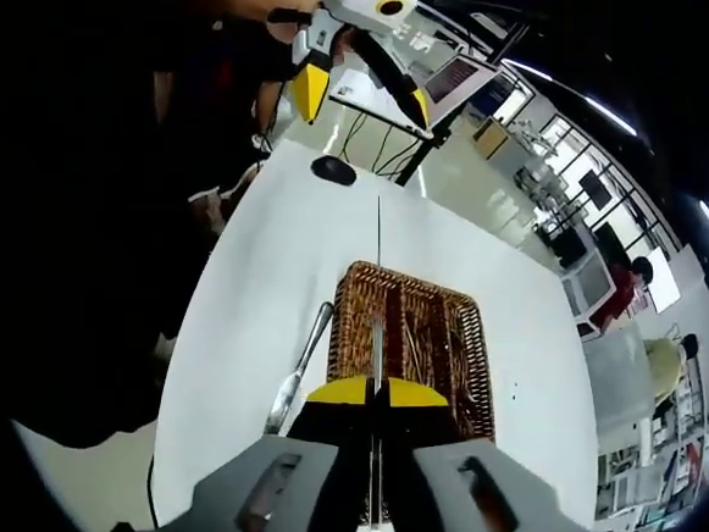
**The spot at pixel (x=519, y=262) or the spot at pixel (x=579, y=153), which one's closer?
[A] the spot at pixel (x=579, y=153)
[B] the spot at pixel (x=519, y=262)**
B

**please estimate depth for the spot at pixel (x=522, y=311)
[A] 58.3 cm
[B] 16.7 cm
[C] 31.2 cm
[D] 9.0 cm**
A

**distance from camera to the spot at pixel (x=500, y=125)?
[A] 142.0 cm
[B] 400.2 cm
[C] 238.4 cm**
B

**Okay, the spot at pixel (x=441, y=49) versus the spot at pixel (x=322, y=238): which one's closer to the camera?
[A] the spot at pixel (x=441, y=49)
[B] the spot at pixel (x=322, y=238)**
B

